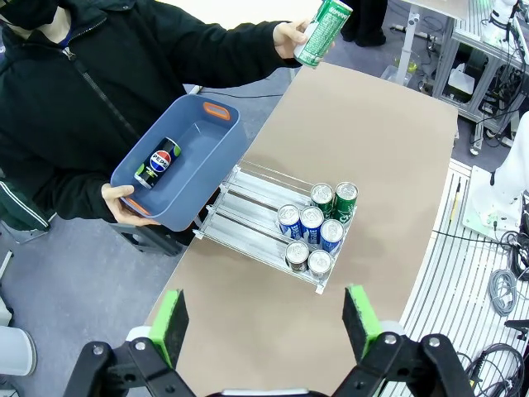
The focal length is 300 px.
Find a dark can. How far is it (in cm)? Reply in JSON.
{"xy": [150, 173], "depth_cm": 62.3}
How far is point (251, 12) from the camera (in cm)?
126.3
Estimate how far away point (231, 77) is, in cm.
67.9
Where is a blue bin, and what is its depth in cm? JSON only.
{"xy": [204, 126], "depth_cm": 70.8}
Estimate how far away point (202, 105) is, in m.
0.669
